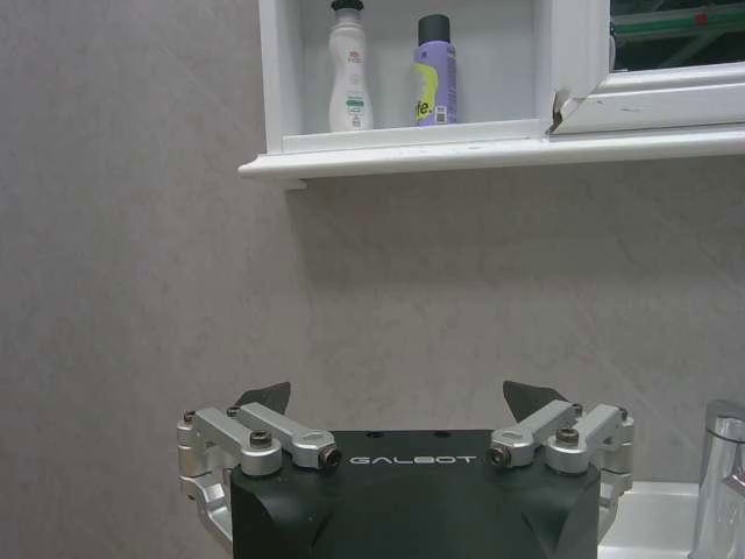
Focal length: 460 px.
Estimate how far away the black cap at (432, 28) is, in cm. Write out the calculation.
Actual span ~ 3.3 cm
Edges: (418, 30), (449, 27)
Apparent span = sqrt((449 - 418)**2 + (30 - 27)**2) = 31 px
Depth = focal length * actual span / apparent span = 460 * 3.3 / 31 = 49.0 cm
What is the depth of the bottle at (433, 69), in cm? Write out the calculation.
Actual span ~ 4.3 cm
Edges: (414, 70), (455, 69)
Apparent span = sqrt((455 - 414)**2 + (70 - 69)**2) = 41 px
Depth = focal length * actual span / apparent span = 460 * 4.3 / 41 = 48.2 cm
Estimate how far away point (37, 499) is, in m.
0.676
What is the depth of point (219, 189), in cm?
57.4
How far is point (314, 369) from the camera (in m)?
0.580
